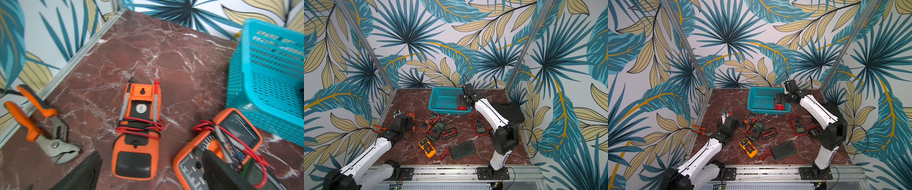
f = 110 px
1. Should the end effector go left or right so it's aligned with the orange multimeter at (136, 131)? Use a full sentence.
The lateral correction needed for the orange multimeter at (136, 131) is to the left.
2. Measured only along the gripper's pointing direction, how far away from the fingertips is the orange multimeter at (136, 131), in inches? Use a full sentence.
Along where the gripper points, the separation between its tips and the orange multimeter at (136, 131) is 3.2 in.
